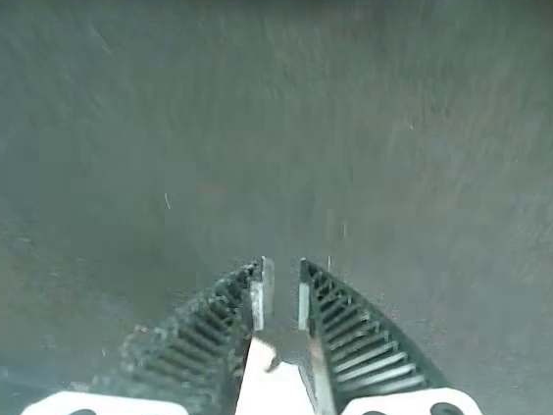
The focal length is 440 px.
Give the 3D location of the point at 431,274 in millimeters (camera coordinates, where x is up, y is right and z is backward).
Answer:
(-31, 73, -208)

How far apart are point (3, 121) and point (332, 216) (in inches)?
5.74

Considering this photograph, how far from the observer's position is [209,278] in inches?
8.60

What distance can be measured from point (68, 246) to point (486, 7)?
20.4 centimetres

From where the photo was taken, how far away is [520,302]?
0.21 meters

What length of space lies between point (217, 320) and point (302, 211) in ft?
0.34

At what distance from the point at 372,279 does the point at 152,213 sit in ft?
0.35

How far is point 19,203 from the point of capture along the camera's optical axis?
207mm

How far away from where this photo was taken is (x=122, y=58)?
0.571 ft

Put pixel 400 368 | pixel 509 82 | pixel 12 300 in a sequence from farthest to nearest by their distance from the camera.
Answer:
pixel 12 300, pixel 509 82, pixel 400 368

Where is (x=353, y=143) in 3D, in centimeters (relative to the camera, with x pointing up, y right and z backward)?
(2.6, 3.2, -18.3)

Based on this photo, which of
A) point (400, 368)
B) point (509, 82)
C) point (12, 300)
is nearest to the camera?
point (400, 368)

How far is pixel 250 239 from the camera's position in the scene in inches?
8.15

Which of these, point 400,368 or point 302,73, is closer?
point 400,368

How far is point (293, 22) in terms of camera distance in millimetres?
163

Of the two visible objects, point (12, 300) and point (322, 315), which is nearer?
point (322, 315)

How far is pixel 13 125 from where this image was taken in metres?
0.19

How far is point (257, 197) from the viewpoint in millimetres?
197

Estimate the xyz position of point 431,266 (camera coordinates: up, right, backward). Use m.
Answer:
(-0.027, 0.072, -0.206)

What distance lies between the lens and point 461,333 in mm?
221

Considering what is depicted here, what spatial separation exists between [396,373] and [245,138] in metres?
0.12

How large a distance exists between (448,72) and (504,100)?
25 mm
